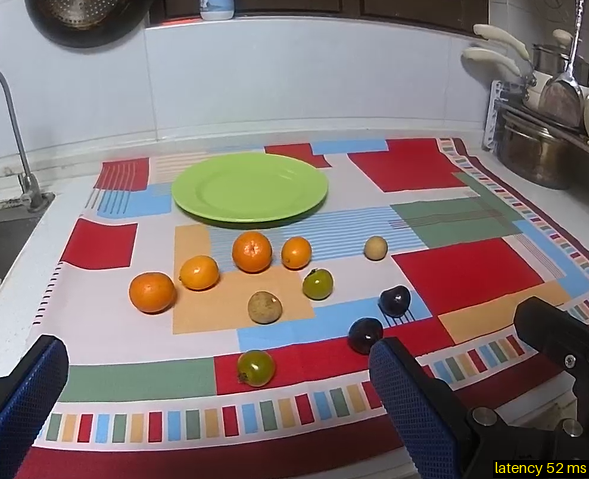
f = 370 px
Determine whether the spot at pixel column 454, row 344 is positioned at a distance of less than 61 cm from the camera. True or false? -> True
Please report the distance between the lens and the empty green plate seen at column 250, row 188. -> 52.1 cm
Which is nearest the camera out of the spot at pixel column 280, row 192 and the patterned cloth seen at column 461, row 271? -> The patterned cloth seen at column 461, row 271
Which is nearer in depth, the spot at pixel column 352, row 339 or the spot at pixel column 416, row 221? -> The spot at pixel column 352, row 339
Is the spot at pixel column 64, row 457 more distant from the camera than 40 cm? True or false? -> False
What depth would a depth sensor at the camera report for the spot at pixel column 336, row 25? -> 56.4 cm
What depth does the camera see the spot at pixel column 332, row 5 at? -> 60.0 cm
